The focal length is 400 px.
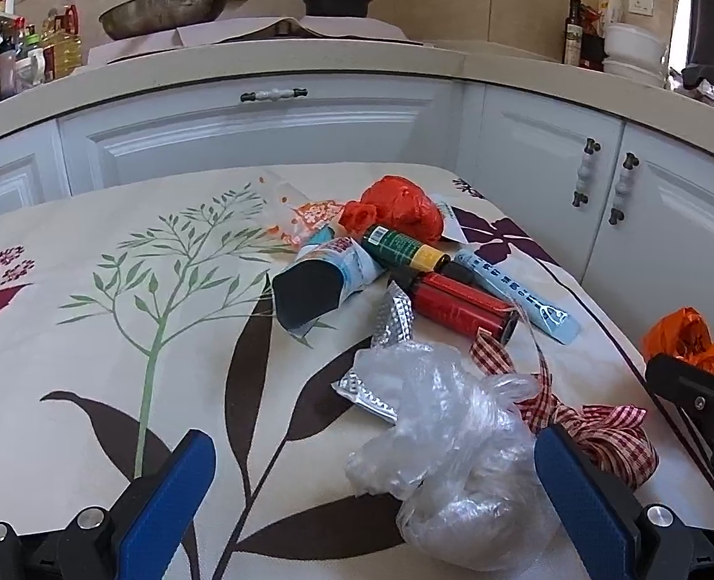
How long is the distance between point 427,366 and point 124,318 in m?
0.184

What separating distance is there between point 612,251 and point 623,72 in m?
0.587

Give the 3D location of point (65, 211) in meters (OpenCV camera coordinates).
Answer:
(-0.358, -0.104, 0.384)

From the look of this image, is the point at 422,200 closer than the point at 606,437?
No

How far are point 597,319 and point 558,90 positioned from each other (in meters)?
0.520

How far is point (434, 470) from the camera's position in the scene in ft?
0.327

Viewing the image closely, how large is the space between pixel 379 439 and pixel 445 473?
22 mm

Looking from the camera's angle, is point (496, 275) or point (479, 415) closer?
point (479, 415)

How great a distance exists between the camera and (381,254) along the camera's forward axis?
23.9 cm

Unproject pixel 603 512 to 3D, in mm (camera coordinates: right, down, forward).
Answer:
(55, 48, 65)

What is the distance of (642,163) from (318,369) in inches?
22.49

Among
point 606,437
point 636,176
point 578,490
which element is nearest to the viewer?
point 578,490

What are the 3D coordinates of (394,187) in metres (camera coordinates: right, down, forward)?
(0.025, -0.071, 0.265)

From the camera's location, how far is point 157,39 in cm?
61.9

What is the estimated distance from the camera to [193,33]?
0.603 metres

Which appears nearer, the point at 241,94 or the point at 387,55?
the point at 241,94

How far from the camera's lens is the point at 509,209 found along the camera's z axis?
758 millimetres

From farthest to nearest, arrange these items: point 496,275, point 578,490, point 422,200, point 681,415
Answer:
point 422,200, point 496,275, point 681,415, point 578,490

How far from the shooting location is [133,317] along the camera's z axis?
207mm

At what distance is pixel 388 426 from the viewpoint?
0.151 metres

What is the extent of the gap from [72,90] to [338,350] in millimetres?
654

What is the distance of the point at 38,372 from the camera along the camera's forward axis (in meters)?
0.163

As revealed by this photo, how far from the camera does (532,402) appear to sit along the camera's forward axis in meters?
0.131
